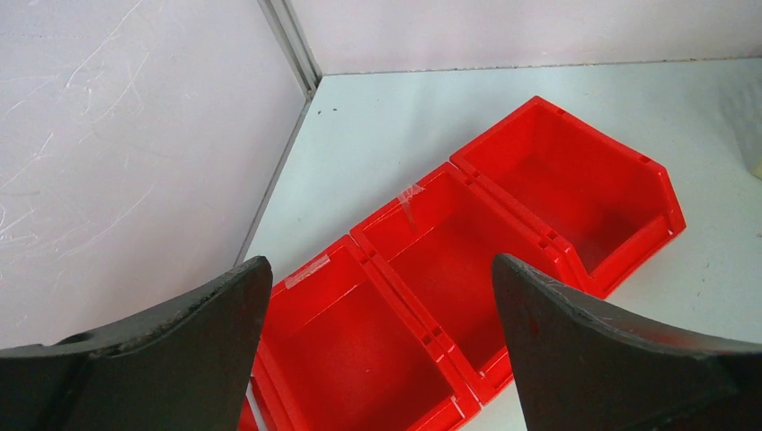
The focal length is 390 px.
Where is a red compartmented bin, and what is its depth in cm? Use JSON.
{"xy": [580, 186], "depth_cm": 40.3}
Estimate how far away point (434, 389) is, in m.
0.337
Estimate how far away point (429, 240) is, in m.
0.421
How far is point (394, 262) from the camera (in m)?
0.414
